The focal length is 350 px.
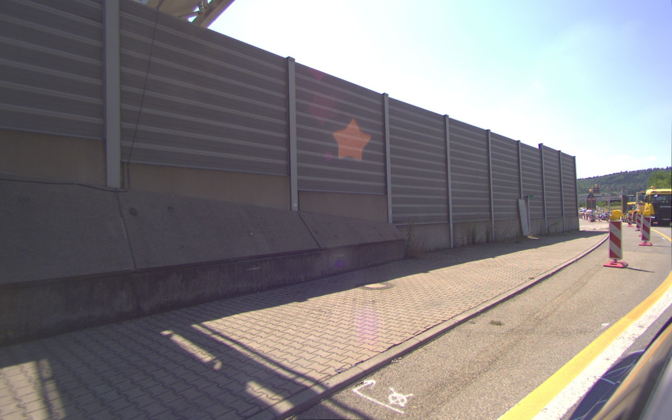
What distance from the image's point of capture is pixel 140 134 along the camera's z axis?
653cm

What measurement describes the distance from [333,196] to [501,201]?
11689mm

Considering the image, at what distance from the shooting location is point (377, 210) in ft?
36.5

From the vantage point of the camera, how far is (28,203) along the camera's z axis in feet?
16.1

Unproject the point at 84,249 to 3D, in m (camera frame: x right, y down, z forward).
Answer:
(-3.45, 0.58, 4.85)

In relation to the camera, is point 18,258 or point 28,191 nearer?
point 18,258

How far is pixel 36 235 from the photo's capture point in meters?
4.63

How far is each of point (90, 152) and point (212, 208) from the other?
2.24 metres

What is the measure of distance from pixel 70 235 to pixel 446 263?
8.64 metres

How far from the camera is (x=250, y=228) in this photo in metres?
7.24

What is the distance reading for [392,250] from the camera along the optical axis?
10.6 metres

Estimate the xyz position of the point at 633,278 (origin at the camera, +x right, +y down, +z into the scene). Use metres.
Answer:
(6.73, 1.54, 7.75)

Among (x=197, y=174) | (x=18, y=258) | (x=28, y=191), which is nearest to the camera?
(x=18, y=258)

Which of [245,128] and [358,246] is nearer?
[245,128]

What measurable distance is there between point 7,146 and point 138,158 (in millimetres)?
1788

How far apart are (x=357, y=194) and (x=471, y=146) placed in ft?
26.7

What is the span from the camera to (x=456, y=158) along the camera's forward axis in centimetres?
1489

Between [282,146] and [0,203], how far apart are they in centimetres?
541

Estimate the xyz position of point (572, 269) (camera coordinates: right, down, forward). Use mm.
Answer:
(6114, 1560, 8830)

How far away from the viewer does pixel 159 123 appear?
6.77 meters

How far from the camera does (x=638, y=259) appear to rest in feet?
31.6

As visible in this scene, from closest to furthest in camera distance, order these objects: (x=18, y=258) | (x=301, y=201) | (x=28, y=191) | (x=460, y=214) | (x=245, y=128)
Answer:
(x=18, y=258) < (x=28, y=191) < (x=245, y=128) < (x=301, y=201) < (x=460, y=214)
